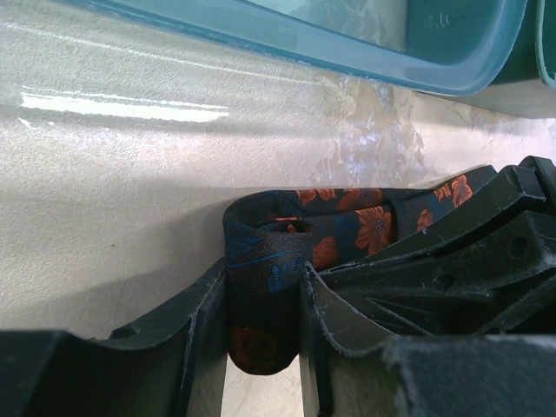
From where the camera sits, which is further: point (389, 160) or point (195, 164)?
point (389, 160)

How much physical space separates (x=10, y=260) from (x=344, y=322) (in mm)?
113

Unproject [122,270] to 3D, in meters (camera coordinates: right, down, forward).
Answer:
(-0.066, 0.024, 0.137)

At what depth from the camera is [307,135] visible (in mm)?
194

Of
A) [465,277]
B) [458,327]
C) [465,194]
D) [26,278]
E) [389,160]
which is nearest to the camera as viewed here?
[26,278]

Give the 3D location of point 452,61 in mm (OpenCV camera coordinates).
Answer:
(76, -68, 151)

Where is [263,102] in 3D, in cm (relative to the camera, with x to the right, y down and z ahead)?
(-1.0, -5.5, 17.3)

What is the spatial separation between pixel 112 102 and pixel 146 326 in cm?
9.2

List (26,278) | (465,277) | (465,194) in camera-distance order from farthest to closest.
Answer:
1. (465,194)
2. (465,277)
3. (26,278)

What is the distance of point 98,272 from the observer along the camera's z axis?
0.131 meters

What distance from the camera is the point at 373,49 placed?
0.353 feet

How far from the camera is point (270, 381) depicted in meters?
0.194

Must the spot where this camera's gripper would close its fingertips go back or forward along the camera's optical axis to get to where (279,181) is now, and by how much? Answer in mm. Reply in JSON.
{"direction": "forward", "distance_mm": 35}

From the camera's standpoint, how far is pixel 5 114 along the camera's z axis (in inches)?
4.31

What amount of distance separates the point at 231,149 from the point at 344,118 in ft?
0.276

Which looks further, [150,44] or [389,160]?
[389,160]

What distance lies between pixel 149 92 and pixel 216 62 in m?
0.035

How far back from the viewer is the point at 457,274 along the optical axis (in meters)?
0.141

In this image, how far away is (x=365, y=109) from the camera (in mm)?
223

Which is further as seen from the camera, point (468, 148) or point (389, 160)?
point (468, 148)

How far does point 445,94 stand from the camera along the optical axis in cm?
13.5

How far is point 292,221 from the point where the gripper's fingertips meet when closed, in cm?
3.4

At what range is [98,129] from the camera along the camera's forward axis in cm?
12.7

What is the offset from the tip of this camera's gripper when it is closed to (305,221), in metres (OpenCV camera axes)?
(0.020, -0.019, 0.031)

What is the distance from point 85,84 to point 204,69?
5.0cm

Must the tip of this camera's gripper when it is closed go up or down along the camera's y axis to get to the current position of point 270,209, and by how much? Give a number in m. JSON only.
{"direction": "up", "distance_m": 0.025}

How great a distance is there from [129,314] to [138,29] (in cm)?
11.5
